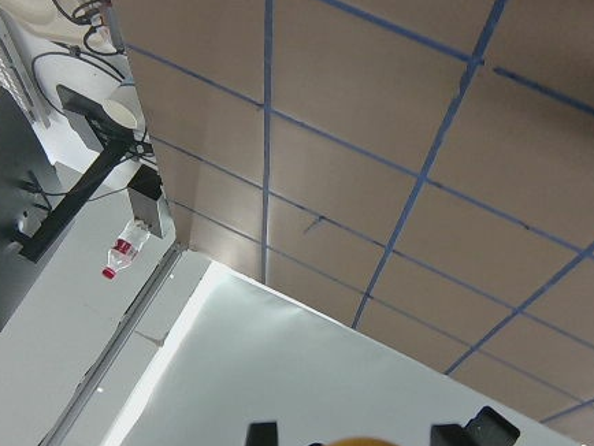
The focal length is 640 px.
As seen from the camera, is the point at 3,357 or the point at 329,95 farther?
the point at 3,357

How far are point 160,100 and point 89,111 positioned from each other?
0.367 meters

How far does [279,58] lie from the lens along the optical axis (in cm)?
80.6

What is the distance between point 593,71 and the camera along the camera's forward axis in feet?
1.972

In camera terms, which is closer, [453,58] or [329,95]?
[453,58]

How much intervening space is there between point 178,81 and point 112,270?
0.738 meters

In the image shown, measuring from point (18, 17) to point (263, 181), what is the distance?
0.497 metres

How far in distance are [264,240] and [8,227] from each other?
0.505m

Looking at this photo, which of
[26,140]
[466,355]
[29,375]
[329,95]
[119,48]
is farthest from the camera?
[29,375]

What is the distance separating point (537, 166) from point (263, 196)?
0.532 metres

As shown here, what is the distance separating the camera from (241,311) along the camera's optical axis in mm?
2581

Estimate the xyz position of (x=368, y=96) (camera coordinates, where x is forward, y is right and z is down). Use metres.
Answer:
(0.786, 0.089, -0.156)

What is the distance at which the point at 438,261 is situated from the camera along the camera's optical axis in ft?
3.449

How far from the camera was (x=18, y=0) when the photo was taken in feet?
3.447

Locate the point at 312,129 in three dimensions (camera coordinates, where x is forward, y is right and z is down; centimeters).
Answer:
(90.3, 2.2, -13.3)

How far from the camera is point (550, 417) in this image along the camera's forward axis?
55.06 inches

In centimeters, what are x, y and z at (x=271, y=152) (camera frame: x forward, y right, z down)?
(100.6, -4.0, -11.1)

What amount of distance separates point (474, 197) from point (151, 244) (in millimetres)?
1077

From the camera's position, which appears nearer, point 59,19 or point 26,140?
point 59,19

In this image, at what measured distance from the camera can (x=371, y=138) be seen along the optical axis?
85.6 centimetres

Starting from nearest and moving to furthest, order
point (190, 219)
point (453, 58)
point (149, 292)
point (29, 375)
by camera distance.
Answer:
1. point (453, 58)
2. point (190, 219)
3. point (149, 292)
4. point (29, 375)

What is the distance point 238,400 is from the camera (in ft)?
8.098

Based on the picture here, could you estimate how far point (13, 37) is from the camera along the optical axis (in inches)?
48.67
